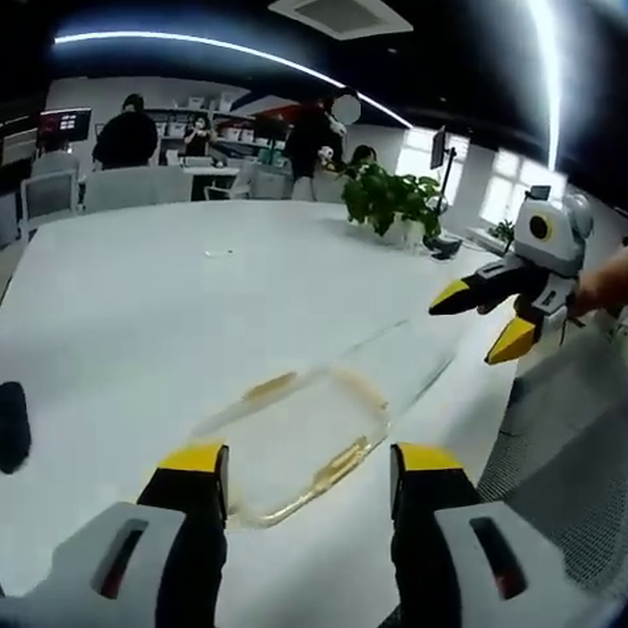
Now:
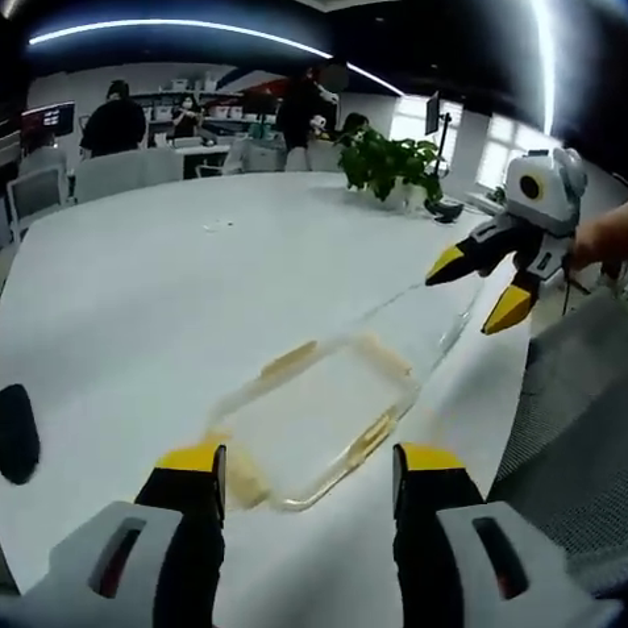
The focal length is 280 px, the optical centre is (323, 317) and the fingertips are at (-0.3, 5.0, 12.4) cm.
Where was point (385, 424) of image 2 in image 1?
[354, 453]
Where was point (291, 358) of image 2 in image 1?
[270, 386]
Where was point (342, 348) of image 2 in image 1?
[320, 381]
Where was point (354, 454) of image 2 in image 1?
[321, 480]
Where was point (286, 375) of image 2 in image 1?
[262, 403]
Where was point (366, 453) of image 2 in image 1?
[333, 480]
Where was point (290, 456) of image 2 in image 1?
[262, 475]
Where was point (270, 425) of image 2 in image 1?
[246, 446]
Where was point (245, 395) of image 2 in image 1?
[226, 417]
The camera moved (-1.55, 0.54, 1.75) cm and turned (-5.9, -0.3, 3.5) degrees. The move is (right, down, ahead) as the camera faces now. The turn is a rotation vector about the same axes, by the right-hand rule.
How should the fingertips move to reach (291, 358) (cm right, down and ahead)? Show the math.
Same point in image 1: (270, 386)
Lens distortion: too large to triangulate
Depth ≈ 24.0 cm
Right of the camera = (x - centre x) · depth / focal length = (291 - 323) · 24.0 / 280 = -2.7 cm
Down from the camera = (y - centre y) · depth / focal length = (358 - 317) · 24.0 / 280 = 3.5 cm
Offset = (right, down, depth) - fingertips = (-2.7, 3.5, 24.0) - (-0.3, 5.0, 12.4) = (-2.4, -1.5, 11.6) cm
Between the fingers? no
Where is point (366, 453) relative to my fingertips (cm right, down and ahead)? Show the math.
Same point in image 1: (333, 480)
Lens distortion: noticeable, but triangulation still works here
Without the rotation = (333, 480) rotated by (5.9, 0.3, -3.5) degrees = (342, 443)
Disparity in x = 342 - 366 = -24 px
Pixels from centre = 342 - 323 = 19 px
Depth = (focal length · move right - pixels from centre · move ahead) / disparity = (280 · (-1.55) - 19 · 1.75) / (-24) = (-434 - 33.25) / (-24) = -467.25 / (-24) = 19.5 cm
Right of the camera ≈ 3.3 cm
Down from the camera ≈ 10.5 cm
Offset = (right, down, depth) - fingertips = (3.3, 10.5, 19.5) - (-0.3, 5.0, 12.4) = (3.6, 5.5, 7.1) cm
Between the fingers? no
